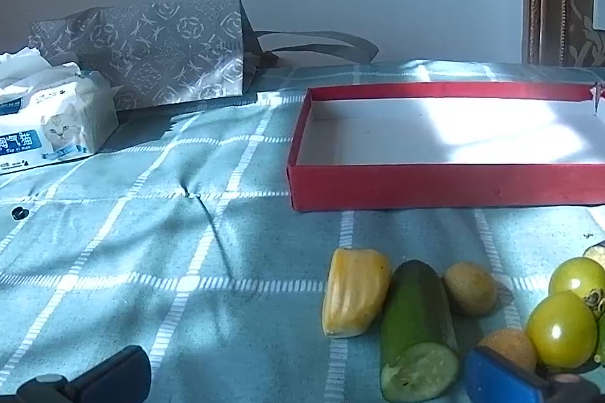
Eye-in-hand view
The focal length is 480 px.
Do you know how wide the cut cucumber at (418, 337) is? 3.0 centimeters
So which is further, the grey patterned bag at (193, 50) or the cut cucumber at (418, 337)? The grey patterned bag
